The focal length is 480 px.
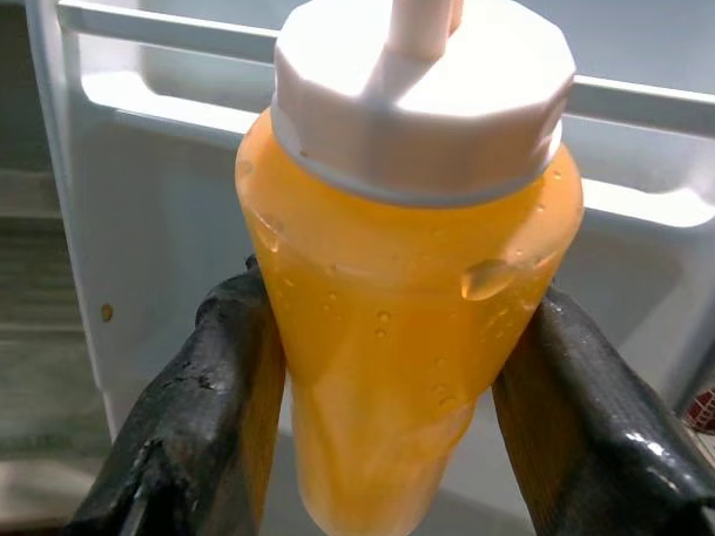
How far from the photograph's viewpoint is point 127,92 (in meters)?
0.256

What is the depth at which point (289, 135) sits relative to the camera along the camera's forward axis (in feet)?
0.194

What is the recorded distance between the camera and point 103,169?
0.911 ft

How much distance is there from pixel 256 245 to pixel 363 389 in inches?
1.08

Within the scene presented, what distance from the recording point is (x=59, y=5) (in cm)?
23.1

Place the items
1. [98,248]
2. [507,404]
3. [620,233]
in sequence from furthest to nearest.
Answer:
[98,248], [620,233], [507,404]

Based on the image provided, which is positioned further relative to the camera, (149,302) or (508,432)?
(149,302)

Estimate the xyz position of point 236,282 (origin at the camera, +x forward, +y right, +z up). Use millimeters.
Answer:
(78, -20, -2)

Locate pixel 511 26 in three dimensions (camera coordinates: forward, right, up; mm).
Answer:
(63, 21, 32)

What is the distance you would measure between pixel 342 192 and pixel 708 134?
0.176m

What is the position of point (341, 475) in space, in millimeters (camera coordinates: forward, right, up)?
(95, -3, -41)

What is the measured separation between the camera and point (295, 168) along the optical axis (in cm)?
6.2

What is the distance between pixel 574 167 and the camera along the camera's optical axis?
0.066m

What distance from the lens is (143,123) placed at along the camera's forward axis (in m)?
0.259

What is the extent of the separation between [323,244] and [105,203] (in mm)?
280

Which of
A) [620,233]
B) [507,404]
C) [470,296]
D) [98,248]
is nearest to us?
[470,296]

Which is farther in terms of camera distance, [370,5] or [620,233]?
[620,233]

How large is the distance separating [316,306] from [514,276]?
0.084 ft

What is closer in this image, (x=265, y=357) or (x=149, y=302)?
(x=265, y=357)

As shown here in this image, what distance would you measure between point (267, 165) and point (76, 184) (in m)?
0.264

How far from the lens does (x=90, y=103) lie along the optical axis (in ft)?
0.836

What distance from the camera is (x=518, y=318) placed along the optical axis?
6.6 centimetres

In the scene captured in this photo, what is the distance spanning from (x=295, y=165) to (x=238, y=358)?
0.027 meters
